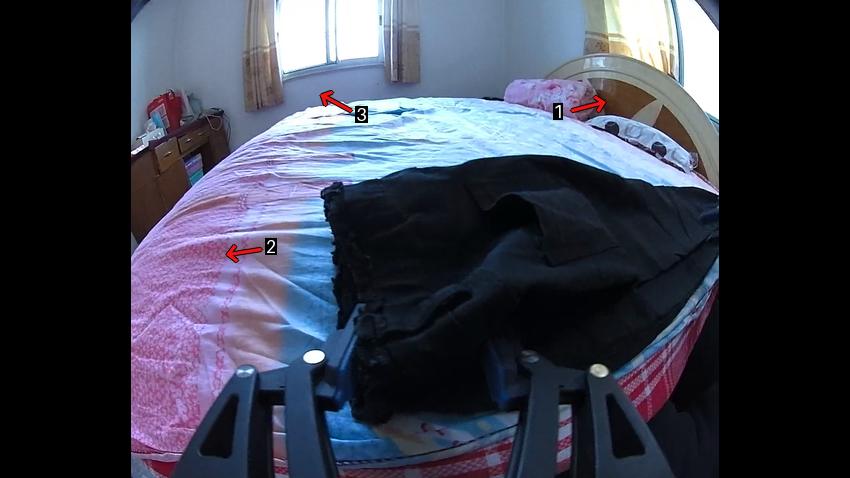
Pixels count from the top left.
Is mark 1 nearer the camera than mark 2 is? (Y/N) N
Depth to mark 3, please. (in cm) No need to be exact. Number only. 179
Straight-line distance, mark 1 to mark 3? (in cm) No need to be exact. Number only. 224
